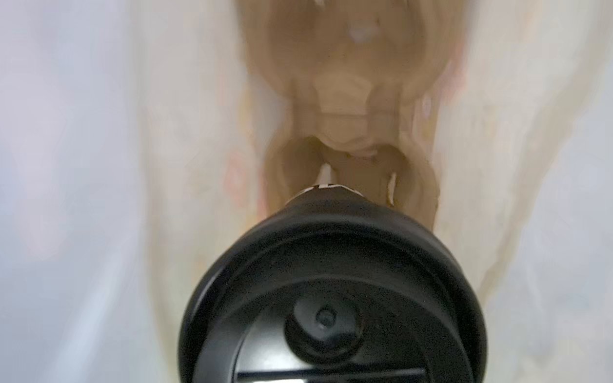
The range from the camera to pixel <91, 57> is 0.20 m.
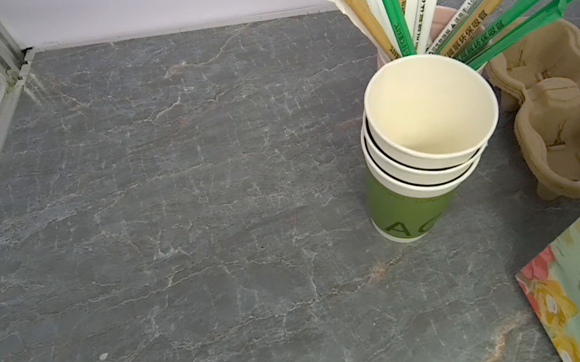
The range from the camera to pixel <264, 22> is 0.57 m.
